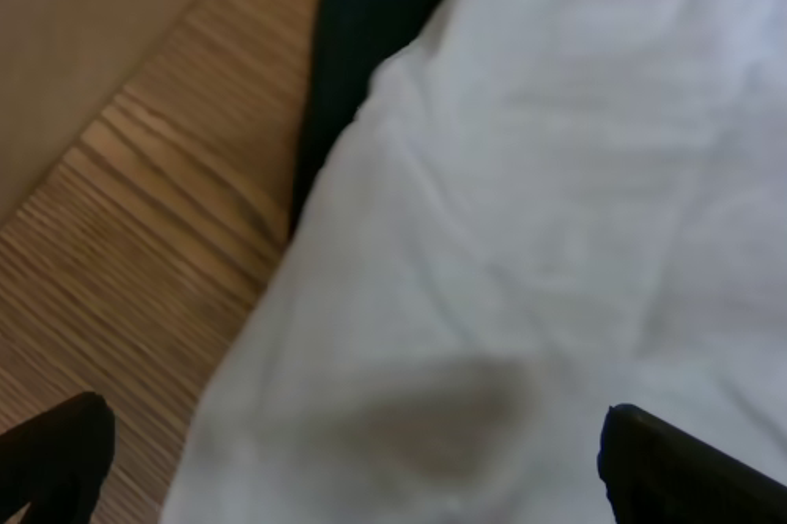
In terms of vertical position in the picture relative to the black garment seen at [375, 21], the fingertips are further down.
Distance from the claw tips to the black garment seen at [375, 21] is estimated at 6.1 inches.
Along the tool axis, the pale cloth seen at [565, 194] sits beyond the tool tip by 3.3 inches.
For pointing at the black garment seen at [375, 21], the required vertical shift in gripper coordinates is up.
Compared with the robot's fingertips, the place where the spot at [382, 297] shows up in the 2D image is higher.
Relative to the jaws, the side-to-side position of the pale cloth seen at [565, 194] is 2.6 inches to the right.
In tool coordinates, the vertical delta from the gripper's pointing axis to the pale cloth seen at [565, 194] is 0.5 inches up.
